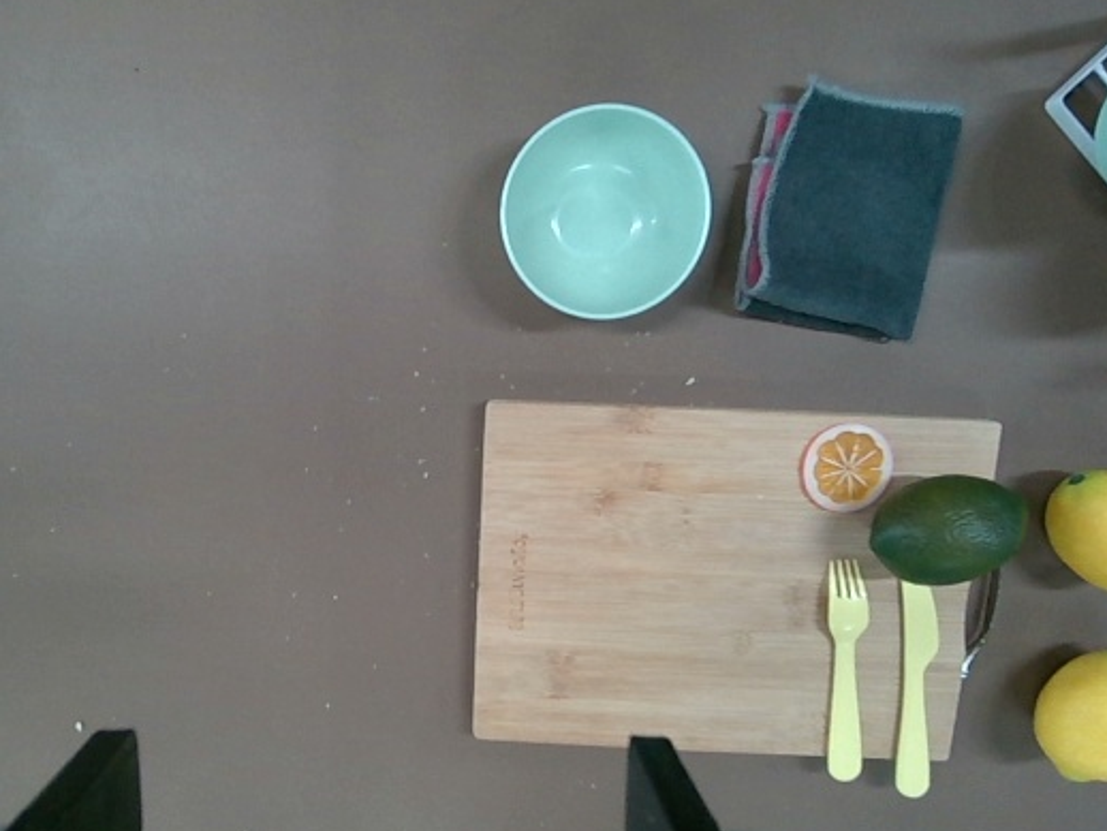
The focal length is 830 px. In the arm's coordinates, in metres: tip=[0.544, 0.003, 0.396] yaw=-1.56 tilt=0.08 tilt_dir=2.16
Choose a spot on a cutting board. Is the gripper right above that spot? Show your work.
Cutting board: at (657, 547)
Spot straight below the gripper: (461, 450)
Error right in the image ≈ 0.129 m
Error up in the image ≈ -0.064 m
Image right, in the arm's axes = (cos(yaw), sin(yaw)) = (cos(-1.56), sin(-1.56)) = (0.011, -1.000)
Image up, in the arm's axes = (-sin(yaw), cos(yaw)) = (1.000, 0.011)
Move = error right × image right + error up × image up = 0.129 × (0.011, -1.000) + (-0.064) × (1.000, 0.011) = (-0.063, -0.130) m
New position = tip + move = (0.544, 0.003) + (-0.063, -0.130) = (0.481, -0.127) m
Length of the move = √((-0.063)² + (-0.130)²) = 0.144 m
Lined up (within 0.02 m)? 0.144 ≥ 0.02, so no
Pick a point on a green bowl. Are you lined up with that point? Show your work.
Green bowl: at (603, 193)
Spot straight below the gripper: (461, 450)
Error right in the image ≈ 0.090 m
Error up in the image ≈ 0.162 m
Image right, in the arm's axes = (cos(yaw), sin(yaw)) = (cos(-1.56), sin(-1.56)) = (0.011, -1.000)
Image up, in the arm's axes = (-sin(yaw), cos(yaw)) = (1.000, 0.011)
Move = error right × image right + error up × image up = 0.090 × (0.011, -1.000) + 0.162 × (1.000, 0.011) = (0.163, -0.088) m
New position = tip + move = (0.544, 0.003) + (0.163, -0.088) = (0.707, -0.085) m
Length of the move = √(0.163² + (-0.088)²) = 0.185 m
Lined up (within 0.02 m)? 0.185 ≥ 0.02, so no
